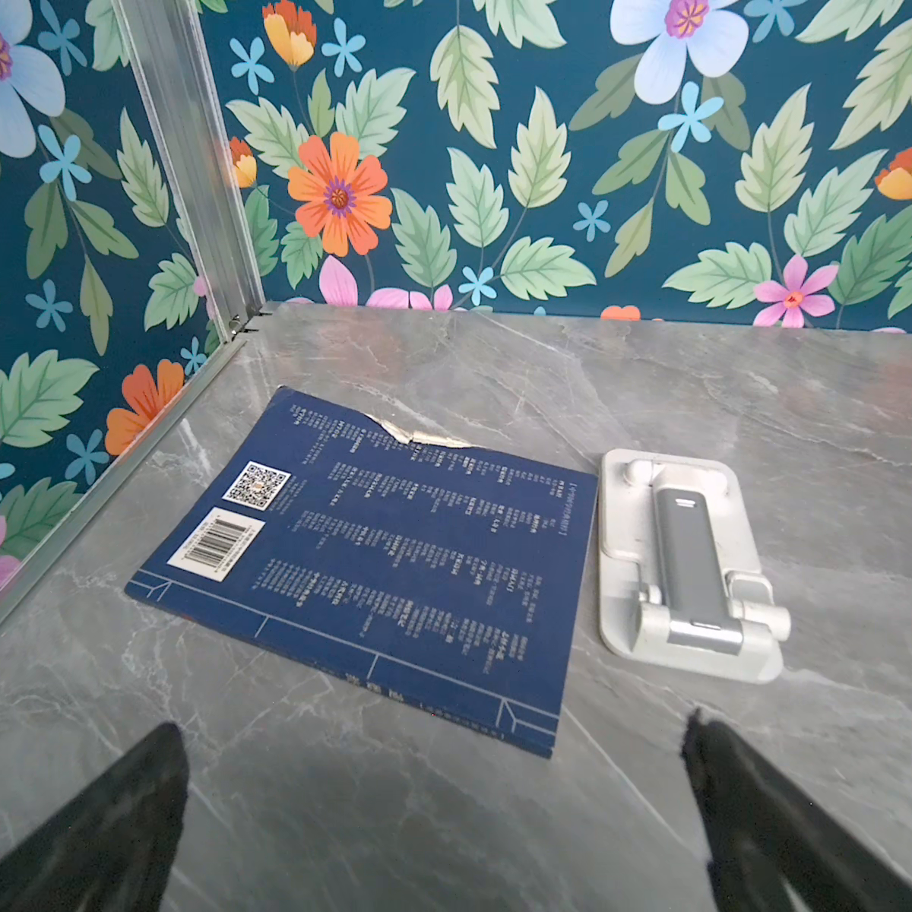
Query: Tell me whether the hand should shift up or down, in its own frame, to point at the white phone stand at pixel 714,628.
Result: down
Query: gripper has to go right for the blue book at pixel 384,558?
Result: no
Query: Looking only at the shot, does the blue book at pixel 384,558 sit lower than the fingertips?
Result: no
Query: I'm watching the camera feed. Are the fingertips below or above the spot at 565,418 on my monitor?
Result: below
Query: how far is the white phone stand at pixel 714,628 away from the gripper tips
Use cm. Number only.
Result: 13.1
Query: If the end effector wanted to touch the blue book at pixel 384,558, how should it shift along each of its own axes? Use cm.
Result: 2.4 to the left, 4.9 down, 12.3 forward
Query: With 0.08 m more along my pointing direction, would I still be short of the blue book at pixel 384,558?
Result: yes
